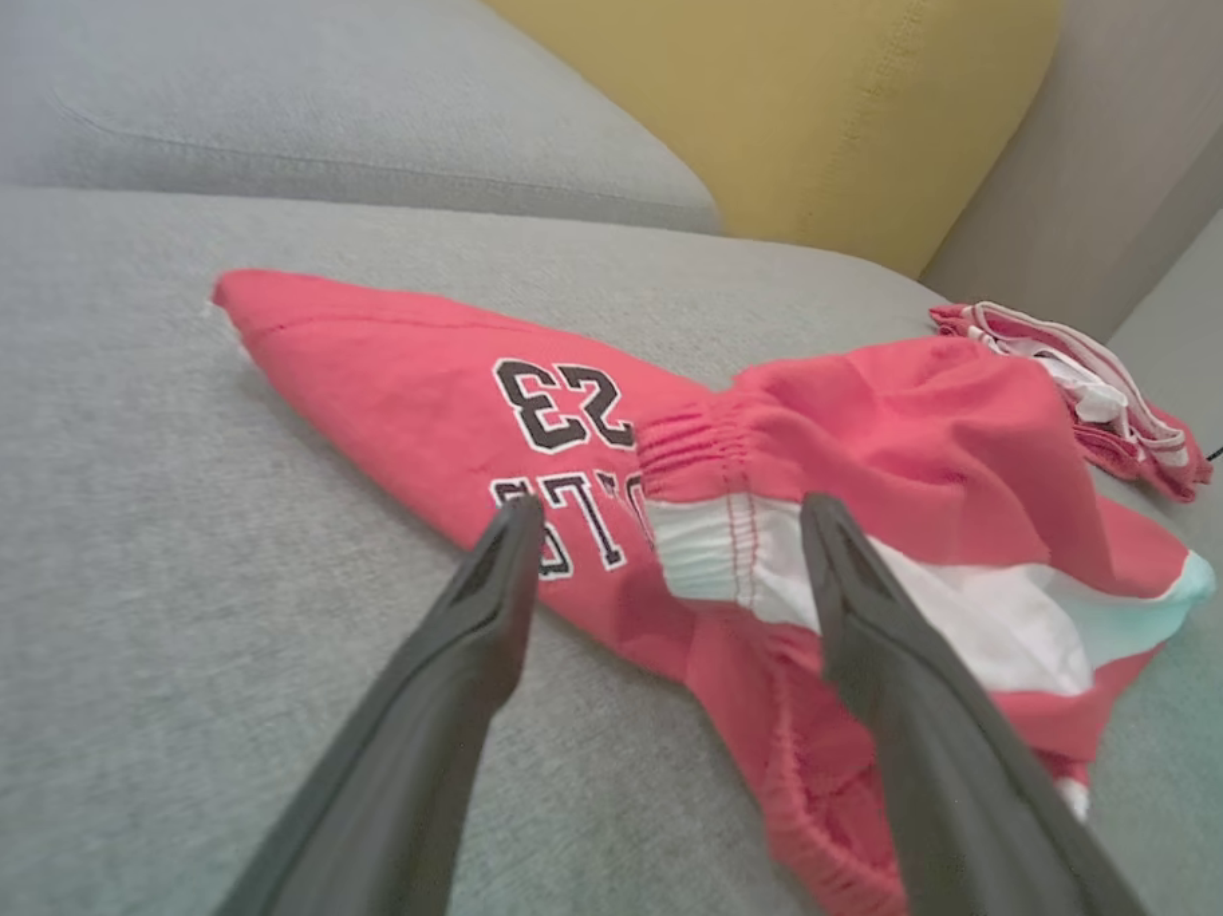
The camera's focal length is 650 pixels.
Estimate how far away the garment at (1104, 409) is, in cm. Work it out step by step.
Actual size ≈ 16.5 cm
Opposite edges: (980, 302), (1195, 487)
Size in pixels = √((1195 - 980)² + (487 - 302)²) = 284 px
Depth = focal length · actual size / size in pixels = 650 · 16.5 / 284 = 37.8 cm
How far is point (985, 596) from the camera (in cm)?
14.3
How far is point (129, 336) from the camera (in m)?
0.17
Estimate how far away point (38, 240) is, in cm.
18.9
